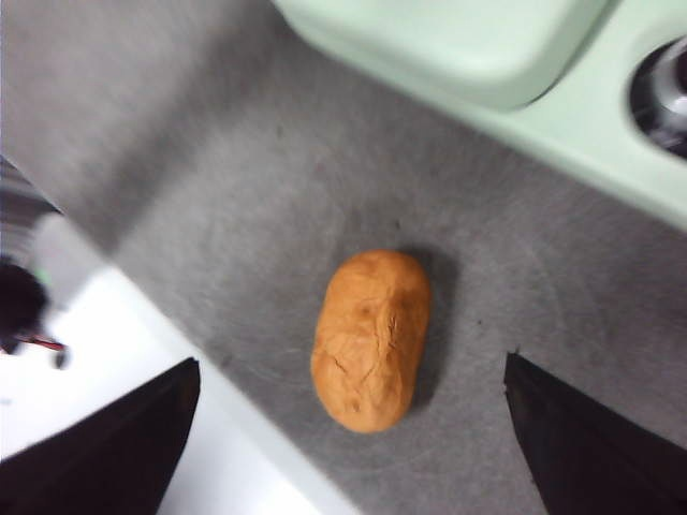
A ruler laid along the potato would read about 4 inches.
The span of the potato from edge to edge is 2 inches.
